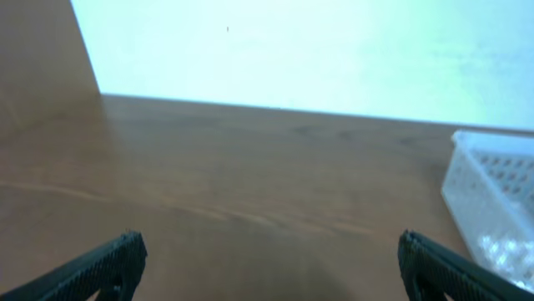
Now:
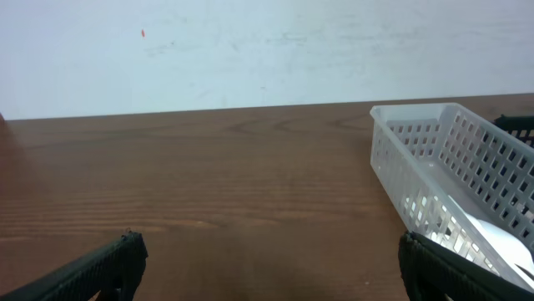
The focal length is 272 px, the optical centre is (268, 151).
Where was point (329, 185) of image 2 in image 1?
[394, 205]
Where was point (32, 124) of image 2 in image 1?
[121, 100]
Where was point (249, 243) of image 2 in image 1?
[305, 248]
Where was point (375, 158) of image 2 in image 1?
[449, 186]
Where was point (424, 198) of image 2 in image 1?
[512, 242]
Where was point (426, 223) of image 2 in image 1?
[509, 270]
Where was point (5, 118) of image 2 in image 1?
[100, 91]
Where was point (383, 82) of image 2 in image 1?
[466, 104]
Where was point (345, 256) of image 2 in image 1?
hidden
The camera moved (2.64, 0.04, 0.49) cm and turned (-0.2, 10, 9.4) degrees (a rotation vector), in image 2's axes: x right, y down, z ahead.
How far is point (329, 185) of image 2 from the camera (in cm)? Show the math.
Same point in image 1: (394, 205)
Lens distortion: small
Without the rotation = (394, 205) rotated by (0.2, -10, -9.4) degrees = (347, 184)
Parallax in x = 347 - 329 = 18 px
Pixels from centre = 347 - 268 = 79 px
Depth = (focal length * move right - pixels from centre * move ahead) / parallax = (272 * 2.64 - 79 * 0.49) / 18 = (718.08 - 38.71) / 18 = 679.37 / 18 = 37.7 cm
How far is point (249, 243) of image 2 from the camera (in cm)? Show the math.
Same point in image 1: (305, 248)
Lens distortion: small
Without the rotation = (305, 248) rotated by (0.2, -10, -9.4) degrees = (273, 242)
Parallax in x = 273 - 249 = 24 px
Pixels from centre = 273 - 268 = 5 px
Depth = (focal length * move right - pixels from centre * move ahead) / parallax = (272 * 2.64 - 5 * 0.49) / 24 = (718.08 - 2.45) / 24 = 715.63 / 24 = 29.8 cm
